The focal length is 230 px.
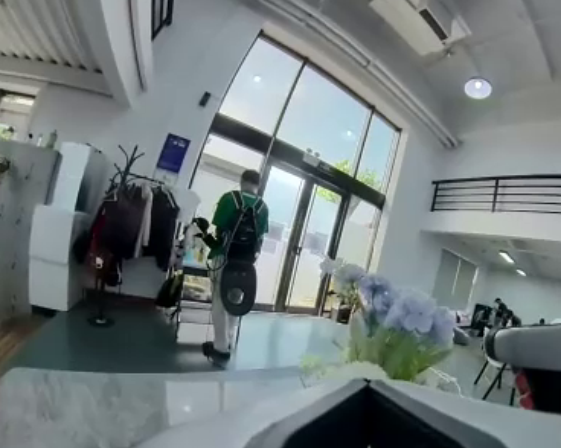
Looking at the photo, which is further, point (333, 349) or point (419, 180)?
point (419, 180)

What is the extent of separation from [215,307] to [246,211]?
3.029ft

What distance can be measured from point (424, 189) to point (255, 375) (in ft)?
17.589

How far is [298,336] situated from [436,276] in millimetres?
4238

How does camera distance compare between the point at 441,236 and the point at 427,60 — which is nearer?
the point at 427,60

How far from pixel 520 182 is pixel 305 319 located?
16.103ft

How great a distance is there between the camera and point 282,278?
3830 mm

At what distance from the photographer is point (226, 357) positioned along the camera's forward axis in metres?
2.060

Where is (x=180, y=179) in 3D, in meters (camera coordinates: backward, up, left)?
(-3.110, 0.586, 1.290)

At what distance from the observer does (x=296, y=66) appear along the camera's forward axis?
154.75 inches

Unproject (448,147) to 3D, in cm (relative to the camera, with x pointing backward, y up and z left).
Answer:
(-465.4, 212.4, -394.7)

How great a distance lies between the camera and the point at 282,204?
12.804ft

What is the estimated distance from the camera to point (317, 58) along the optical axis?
3.890 metres

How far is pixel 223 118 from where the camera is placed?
3497 mm

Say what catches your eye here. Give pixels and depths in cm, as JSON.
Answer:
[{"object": "blue wall sign", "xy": [174, 153], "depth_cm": 307.0}]

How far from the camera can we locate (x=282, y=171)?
12.791 ft

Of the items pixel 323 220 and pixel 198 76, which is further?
pixel 323 220

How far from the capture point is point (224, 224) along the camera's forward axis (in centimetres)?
212.2
